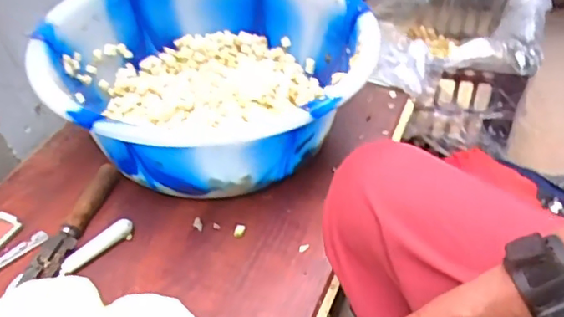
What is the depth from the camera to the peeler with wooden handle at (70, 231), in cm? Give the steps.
Edge pixels: (107, 162), (20, 284)
Real span across the line of sight ≈ 15.5 cm
Span in pixels = √((107 − 20)² + (284 − 162)²) = 150 px
Focal length ≈ 590 px
Distance from the camera = focal length × real span / span in pixels = 590 × 15.5 / 150 = 61.0 cm
